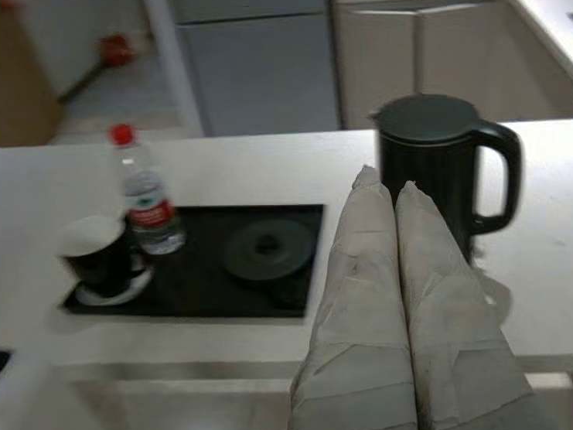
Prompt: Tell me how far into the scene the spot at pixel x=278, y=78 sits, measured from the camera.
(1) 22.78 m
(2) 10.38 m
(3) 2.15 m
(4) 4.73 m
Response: 3

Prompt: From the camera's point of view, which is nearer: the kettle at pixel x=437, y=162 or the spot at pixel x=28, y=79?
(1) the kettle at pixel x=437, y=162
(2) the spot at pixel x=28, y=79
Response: 1

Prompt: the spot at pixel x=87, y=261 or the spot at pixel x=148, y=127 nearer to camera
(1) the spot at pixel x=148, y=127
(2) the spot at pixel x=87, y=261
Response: 2

